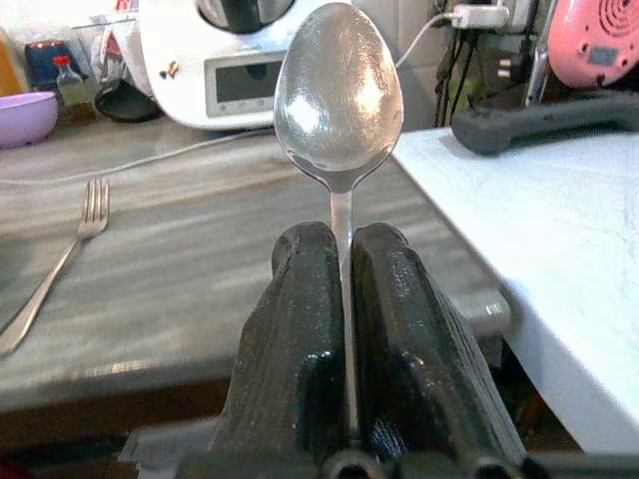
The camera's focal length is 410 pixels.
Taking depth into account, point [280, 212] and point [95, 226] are 159 mm apart.
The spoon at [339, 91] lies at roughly 117 mm from the camera.
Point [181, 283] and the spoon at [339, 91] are 182 mm apart.
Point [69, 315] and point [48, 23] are 725 mm apart.
